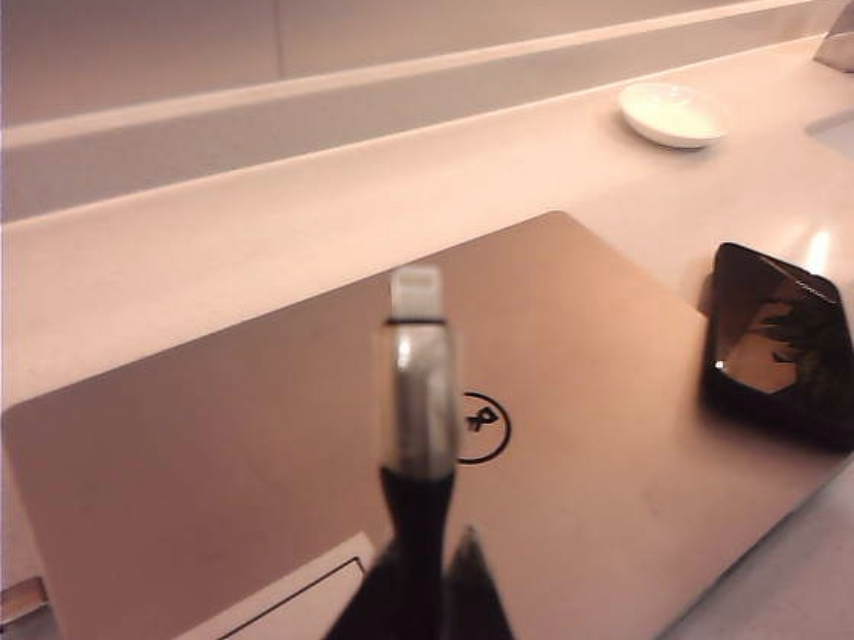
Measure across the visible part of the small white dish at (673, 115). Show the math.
Actual size ~ 9.9 cm
Edge pixels: (619, 105), (727, 126)
Apparent size = sqrt((727 - 619)**2 + (126 - 105)**2) = 110 px
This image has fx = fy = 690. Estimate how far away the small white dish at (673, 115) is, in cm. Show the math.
Depth = focal length * actual size / apparent size = 690 * 9.9 / 110 = 62.1 cm
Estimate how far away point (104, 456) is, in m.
0.279
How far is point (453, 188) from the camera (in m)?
0.506
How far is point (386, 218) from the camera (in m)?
0.466
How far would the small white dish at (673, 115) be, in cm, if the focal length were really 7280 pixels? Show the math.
Depth = focal length * actual size / apparent size = 7280 * 9.9 / 110 = 655.2 cm
